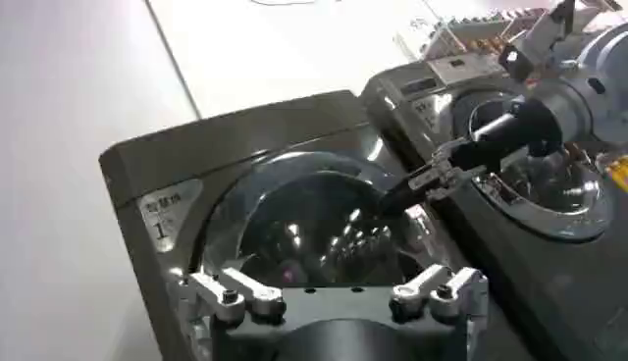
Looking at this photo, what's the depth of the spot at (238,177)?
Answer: 69.9 cm
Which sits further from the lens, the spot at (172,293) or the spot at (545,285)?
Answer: the spot at (545,285)
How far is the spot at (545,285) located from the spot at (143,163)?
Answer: 88.4 cm
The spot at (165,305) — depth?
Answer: 55.1 cm
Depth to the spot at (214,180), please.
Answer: 67.9 cm
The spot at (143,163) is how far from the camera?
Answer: 65.7 cm
